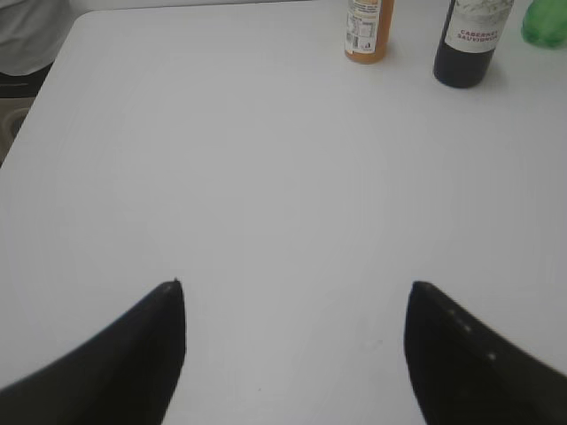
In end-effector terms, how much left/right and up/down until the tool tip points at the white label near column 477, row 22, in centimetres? Right: 17.5cm, then up: 8.1cm.
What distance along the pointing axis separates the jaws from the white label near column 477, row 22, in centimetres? Approximately 34.2cm.
